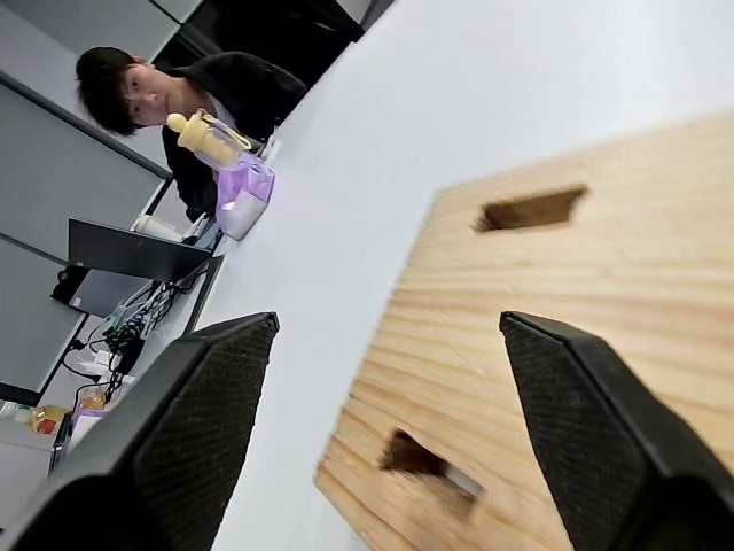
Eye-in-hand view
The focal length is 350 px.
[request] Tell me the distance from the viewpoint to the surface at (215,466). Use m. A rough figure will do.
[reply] Close to 0.07 m.
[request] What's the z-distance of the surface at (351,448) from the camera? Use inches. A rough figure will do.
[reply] Its depth is about 6 in.
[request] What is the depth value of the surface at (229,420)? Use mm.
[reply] Somewhere near 74 mm.
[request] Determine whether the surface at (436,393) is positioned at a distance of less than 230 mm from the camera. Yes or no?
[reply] Yes
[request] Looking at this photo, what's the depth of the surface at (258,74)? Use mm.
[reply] I'd say 976 mm.
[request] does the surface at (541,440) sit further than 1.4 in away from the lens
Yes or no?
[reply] Yes
